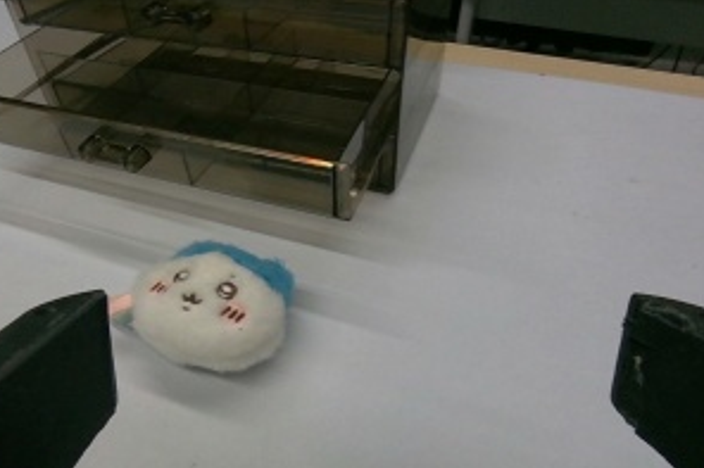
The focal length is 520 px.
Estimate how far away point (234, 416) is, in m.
0.196
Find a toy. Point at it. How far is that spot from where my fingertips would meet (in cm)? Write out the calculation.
Where the fingertips would meet: pixel (355, 314), depth: about 11.2 cm
Toy: pixel (208, 305), depth: about 19.1 cm
Ahead = object depth - fingertip depth = 19.1 - 11.2 = 7.9 cm
Right of the fingertips: about -4.8 cm
Down from the fingertips: about 0.2 cm
Distance = sqrt(ahead^2 + right^2 + down^2) = sqrt(7.9^2 + (-4.8)^2 + 0.2^2) = 9.2 cm
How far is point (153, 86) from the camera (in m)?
0.289
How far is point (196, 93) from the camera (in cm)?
28.4
